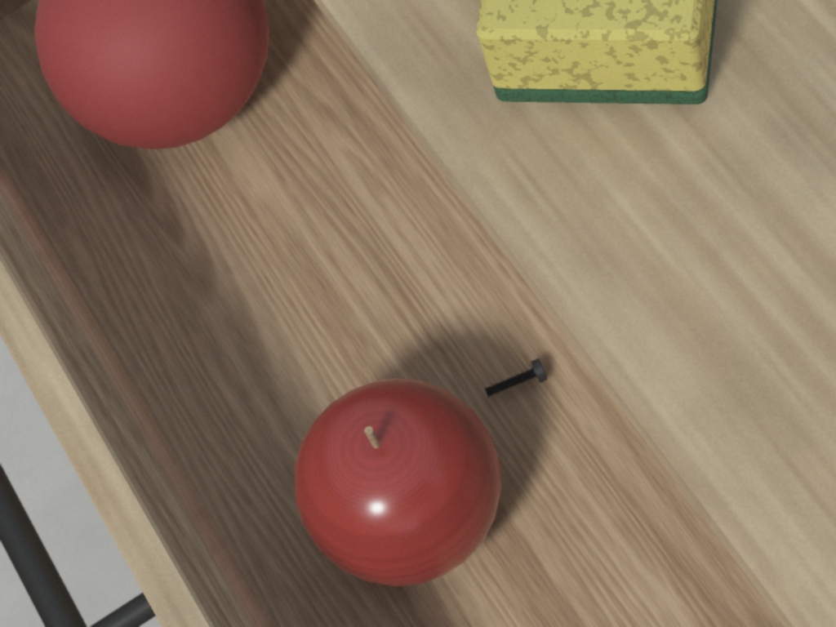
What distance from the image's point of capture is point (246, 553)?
623mm

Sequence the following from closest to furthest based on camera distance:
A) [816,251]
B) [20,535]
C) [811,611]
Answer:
[811,611]
[816,251]
[20,535]

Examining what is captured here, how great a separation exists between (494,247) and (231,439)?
0.11 metres

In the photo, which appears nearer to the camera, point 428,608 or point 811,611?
point 811,611

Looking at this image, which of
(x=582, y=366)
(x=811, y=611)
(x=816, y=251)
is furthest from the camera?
(x=582, y=366)

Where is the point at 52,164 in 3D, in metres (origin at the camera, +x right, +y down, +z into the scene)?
(-0.133, -0.054, 0.709)

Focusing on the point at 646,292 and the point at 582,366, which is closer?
the point at 646,292

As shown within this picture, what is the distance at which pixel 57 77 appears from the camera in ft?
2.16

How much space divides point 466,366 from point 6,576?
0.45 meters

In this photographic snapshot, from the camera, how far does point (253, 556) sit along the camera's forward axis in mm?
622

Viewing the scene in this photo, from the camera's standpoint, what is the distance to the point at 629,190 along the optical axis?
53.8 cm

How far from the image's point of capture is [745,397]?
503 millimetres

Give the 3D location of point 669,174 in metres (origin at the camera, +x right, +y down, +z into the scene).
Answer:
(0.069, -0.038, 0.538)

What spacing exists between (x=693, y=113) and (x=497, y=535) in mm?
150

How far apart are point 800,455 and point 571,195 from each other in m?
0.10

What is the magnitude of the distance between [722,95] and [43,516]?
57.0 centimetres

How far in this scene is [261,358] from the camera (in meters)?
0.65

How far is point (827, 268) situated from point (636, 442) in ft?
0.39

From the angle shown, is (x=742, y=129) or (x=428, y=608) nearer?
(x=742, y=129)

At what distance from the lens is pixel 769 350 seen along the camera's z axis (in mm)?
508

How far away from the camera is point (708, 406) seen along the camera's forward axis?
50.5cm

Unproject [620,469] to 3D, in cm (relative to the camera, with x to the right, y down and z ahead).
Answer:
(6.3, 4.9, 61.0)

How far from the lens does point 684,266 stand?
52.4 cm
